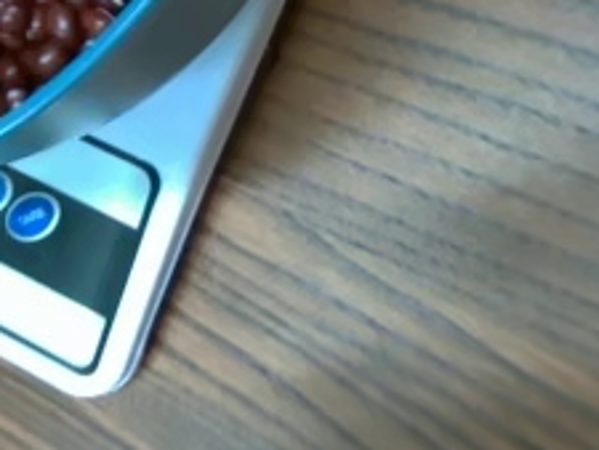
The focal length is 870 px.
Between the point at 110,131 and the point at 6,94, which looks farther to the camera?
the point at 110,131

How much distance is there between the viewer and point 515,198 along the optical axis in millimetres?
199

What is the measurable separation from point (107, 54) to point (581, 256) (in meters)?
0.12

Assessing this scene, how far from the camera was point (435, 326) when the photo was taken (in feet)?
0.67

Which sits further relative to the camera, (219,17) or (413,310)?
(413,310)

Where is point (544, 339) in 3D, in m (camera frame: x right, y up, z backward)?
(0.056, -0.026, -0.197)

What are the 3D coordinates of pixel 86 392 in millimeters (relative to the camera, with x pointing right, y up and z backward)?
(-53, -42, -211)

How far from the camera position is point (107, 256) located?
20.4cm

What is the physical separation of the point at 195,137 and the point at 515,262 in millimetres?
78

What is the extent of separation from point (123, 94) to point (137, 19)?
0.03 metres

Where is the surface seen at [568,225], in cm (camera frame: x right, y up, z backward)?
(6.1, 0.0, -19.6)

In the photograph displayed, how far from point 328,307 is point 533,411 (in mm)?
54

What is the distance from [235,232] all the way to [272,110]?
1.24 inches

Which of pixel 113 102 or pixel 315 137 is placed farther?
pixel 315 137

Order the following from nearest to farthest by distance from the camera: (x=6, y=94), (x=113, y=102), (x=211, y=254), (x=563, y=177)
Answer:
(x=113, y=102) < (x=6, y=94) < (x=563, y=177) < (x=211, y=254)

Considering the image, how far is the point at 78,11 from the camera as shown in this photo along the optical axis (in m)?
0.17

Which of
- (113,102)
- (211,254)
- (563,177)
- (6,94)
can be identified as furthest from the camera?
(211,254)

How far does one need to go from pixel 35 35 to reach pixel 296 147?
0.225ft

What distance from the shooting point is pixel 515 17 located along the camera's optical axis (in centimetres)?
20.0

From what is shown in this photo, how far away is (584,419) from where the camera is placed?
0.20m

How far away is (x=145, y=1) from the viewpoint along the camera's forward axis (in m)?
0.11

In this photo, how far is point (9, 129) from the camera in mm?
115

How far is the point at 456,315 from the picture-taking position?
202mm
